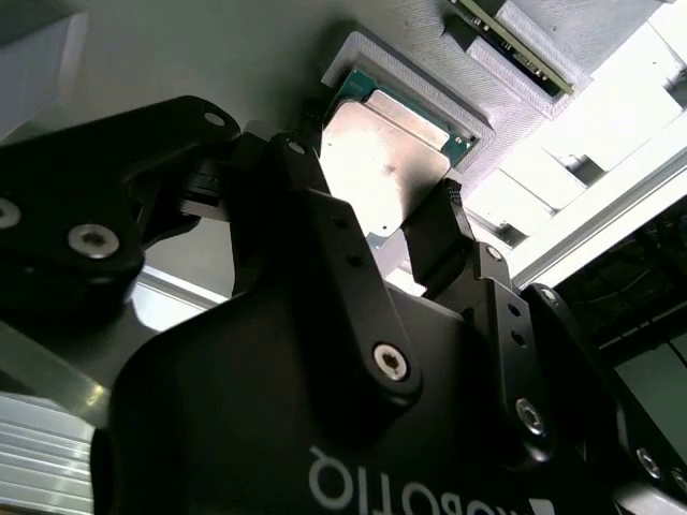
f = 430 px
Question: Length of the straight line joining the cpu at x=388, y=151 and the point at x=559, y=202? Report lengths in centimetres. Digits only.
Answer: 8.9

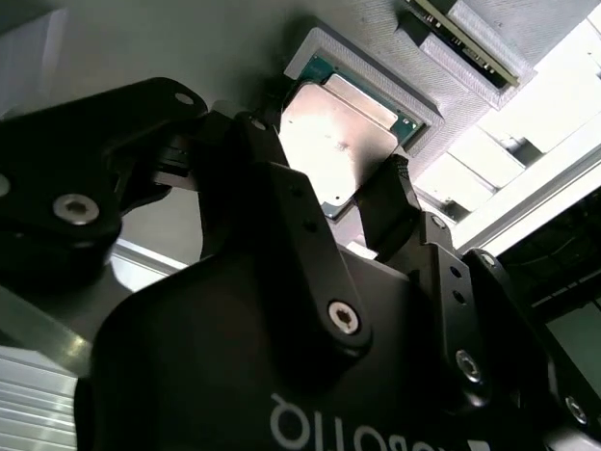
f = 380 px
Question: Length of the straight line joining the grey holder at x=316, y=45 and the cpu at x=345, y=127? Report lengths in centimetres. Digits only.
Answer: 2.9

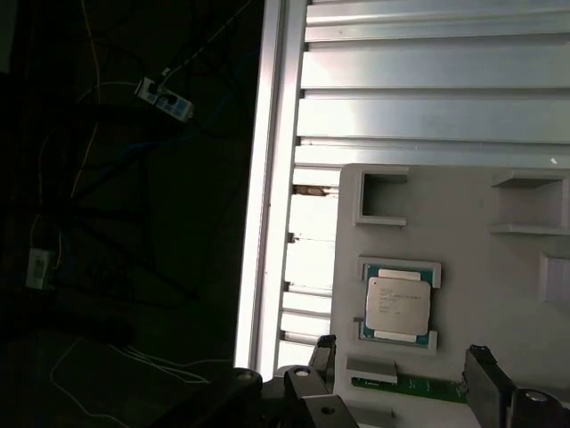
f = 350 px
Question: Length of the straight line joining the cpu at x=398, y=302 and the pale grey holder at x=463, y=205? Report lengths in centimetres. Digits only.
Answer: 8.4

